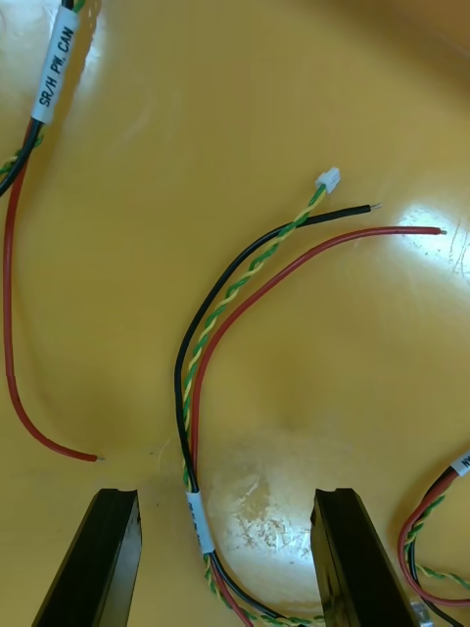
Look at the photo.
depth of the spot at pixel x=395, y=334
About 4.4 in.

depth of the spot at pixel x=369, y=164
About 3.9 in.

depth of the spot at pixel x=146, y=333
About 4.2 in.

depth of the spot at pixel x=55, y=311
About 4.1 in.

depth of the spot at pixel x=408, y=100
About 3.8 in.

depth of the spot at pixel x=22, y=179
About 3.7 in.

